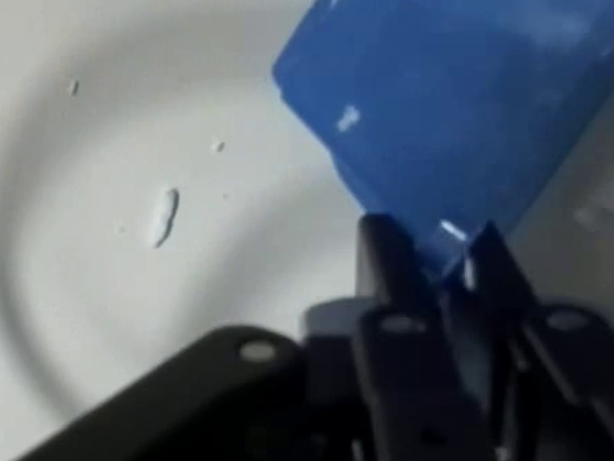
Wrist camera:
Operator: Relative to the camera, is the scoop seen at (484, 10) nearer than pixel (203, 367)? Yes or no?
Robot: No
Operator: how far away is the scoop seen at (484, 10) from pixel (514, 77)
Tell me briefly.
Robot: Best guess: 1.2 cm.
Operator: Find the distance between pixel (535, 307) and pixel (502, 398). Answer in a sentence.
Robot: I get 1.4 cm.
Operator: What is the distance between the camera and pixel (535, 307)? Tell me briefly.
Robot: Close to 13.6 cm.
